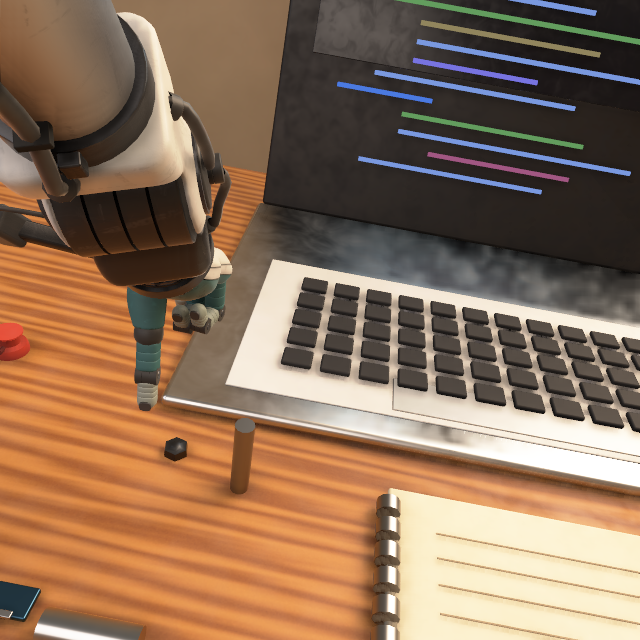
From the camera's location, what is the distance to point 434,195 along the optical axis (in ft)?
3.638

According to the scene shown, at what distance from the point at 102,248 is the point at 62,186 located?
0.275ft

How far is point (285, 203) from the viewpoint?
1136mm

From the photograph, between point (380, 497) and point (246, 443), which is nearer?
point (246, 443)

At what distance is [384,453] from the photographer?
2.254 ft

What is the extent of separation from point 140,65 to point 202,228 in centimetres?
10.6

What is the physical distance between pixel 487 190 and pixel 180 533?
837 millimetres

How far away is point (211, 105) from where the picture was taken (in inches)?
76.95

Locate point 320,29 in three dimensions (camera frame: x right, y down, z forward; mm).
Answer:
(1, -515, 1023)

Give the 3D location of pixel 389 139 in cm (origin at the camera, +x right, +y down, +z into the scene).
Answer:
(13.0, -33.8, 108.0)

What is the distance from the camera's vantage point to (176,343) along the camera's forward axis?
2.603 feet

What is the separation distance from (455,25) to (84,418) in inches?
34.46

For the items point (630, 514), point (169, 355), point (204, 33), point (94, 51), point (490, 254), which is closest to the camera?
point (94, 51)

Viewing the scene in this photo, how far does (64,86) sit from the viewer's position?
174mm

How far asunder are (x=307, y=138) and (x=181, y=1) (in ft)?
3.369

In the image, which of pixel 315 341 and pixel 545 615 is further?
pixel 315 341

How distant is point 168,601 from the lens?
1.674ft

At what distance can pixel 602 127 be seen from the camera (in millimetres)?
1045

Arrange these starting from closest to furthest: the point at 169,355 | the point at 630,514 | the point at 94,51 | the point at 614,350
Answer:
the point at 94,51
the point at 630,514
the point at 169,355
the point at 614,350

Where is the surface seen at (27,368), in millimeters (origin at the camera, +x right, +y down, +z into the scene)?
(-362, 60, 714)

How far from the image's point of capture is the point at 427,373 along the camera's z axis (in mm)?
787

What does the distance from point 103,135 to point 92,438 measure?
51.4cm

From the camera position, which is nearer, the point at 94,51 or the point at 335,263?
the point at 94,51
